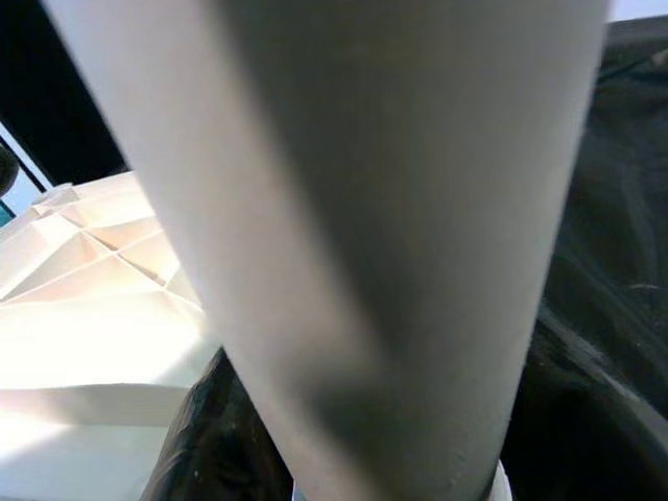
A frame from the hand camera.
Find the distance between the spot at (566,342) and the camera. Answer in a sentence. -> The distance between the camera and the spot at (566,342) comes out to 64 millimetres.
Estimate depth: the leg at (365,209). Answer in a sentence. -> The leg at (365,209) sits 45 millimetres from the camera.
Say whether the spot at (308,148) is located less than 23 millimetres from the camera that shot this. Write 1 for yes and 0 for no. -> 0
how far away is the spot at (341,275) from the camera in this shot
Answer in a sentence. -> The image puts the spot at (341,275) at a depth of 49 millimetres.
